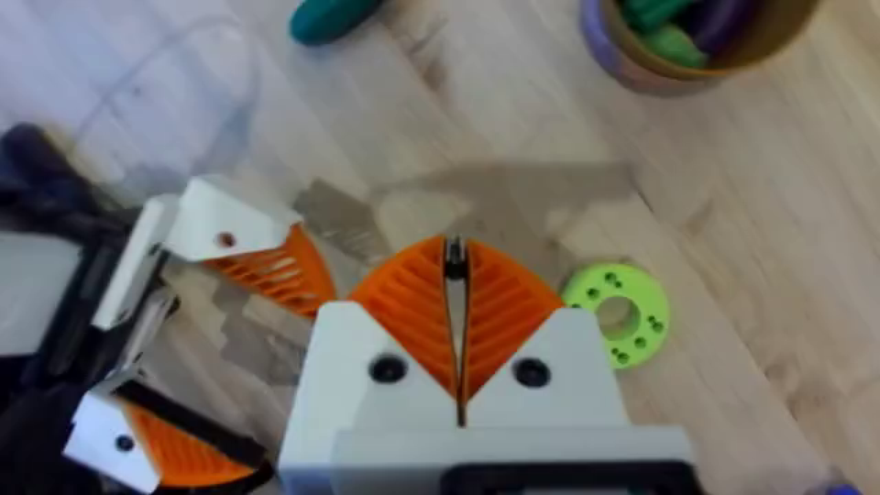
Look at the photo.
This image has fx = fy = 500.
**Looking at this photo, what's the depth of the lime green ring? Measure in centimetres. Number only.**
41.7

